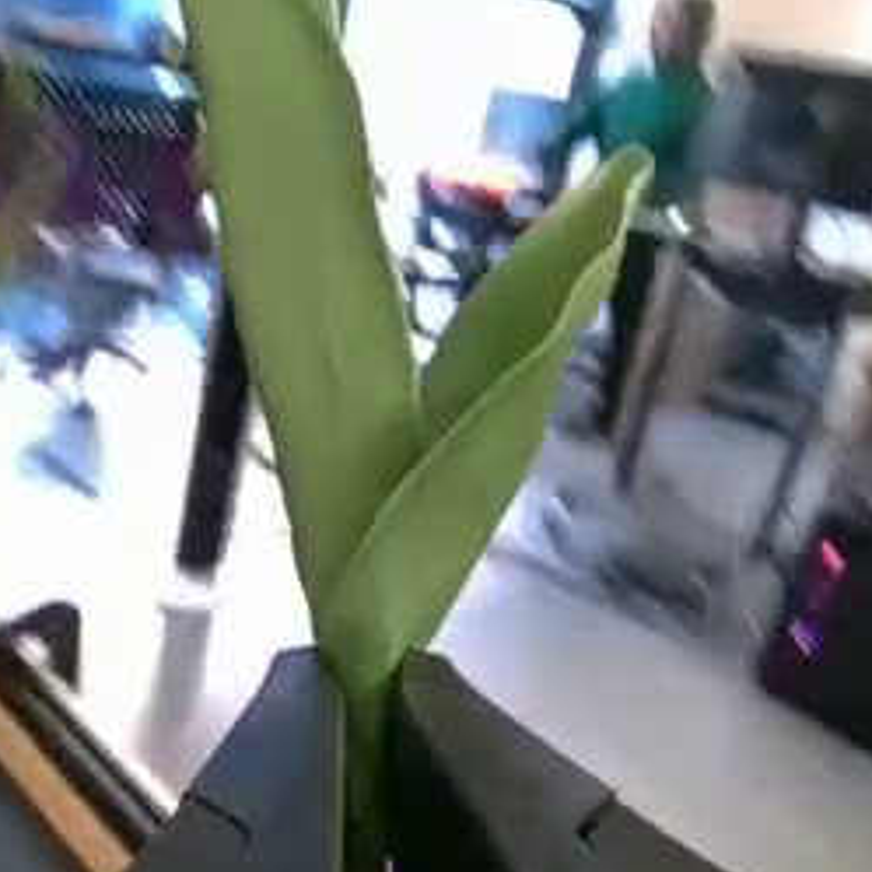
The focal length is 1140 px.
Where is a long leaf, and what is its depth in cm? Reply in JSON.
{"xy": [288, 159], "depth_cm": 11.0}
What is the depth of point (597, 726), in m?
2.724
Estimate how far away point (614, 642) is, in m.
3.187
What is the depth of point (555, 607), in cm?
334.1
